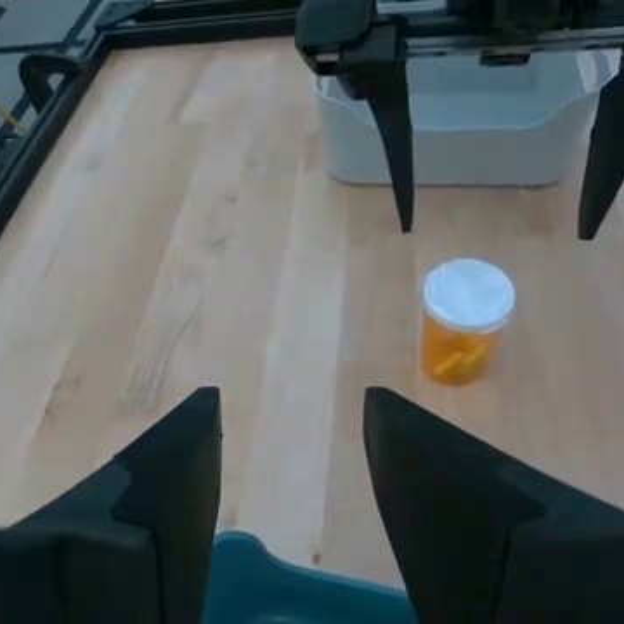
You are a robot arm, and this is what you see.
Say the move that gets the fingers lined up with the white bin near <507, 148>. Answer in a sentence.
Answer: Centering the claw on the white bin means moving it 7 inches to the right and 1 inch up.
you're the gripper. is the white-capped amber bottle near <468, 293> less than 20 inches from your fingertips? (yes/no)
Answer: yes
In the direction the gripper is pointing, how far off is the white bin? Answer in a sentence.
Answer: In the pointing direction, the distance still to close between the jaws and the white bin is 12 inches.
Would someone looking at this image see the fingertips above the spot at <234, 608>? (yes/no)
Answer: Yes.
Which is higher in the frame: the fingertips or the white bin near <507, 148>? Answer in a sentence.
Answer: The white bin near <507, 148> is higher in the frame.
